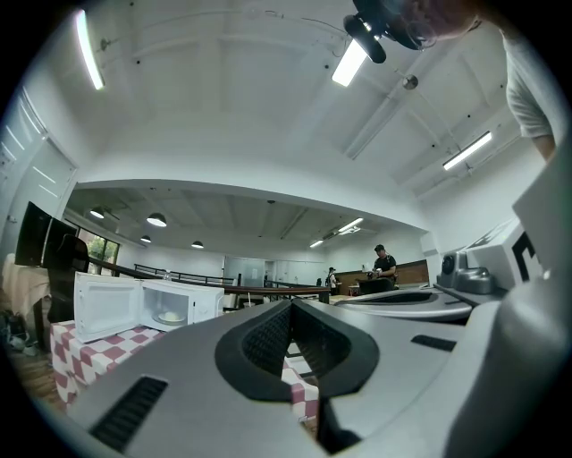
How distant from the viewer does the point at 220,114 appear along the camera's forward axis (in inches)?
75.27

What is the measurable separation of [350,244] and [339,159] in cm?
381.5

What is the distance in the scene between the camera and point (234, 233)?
555.4 centimetres

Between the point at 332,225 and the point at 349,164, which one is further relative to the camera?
the point at 332,225

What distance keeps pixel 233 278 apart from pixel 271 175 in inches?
198.47

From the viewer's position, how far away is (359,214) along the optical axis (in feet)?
6.918

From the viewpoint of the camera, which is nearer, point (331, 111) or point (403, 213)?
point (331, 111)

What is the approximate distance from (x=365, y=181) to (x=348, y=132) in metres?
0.969

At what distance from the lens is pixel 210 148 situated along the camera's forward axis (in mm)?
1646

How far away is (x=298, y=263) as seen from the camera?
209.06 inches

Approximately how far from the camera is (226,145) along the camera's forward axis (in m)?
1.734

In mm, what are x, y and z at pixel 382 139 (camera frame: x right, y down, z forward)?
(1804, -1758, 1925)

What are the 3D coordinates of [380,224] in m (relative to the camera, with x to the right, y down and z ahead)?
(3.332, -0.253, 4.274)

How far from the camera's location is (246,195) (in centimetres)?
172.7

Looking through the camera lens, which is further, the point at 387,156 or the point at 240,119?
the point at 387,156

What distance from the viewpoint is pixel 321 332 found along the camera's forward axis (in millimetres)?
65

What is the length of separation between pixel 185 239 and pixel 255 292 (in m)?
5.355

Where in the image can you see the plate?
(168,317)
